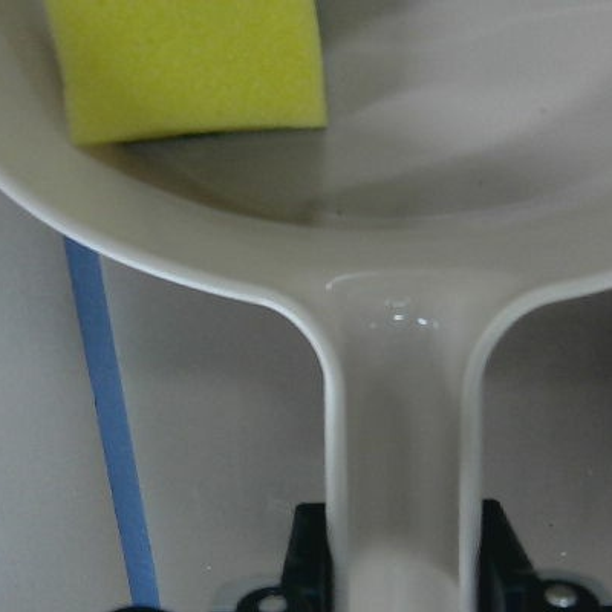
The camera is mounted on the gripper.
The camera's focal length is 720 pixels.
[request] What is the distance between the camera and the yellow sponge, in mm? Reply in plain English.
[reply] The depth of the yellow sponge is 169 mm.
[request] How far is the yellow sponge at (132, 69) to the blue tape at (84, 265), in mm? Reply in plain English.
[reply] Between the yellow sponge at (132, 69) and the blue tape at (84, 265), the distance is 64 mm.
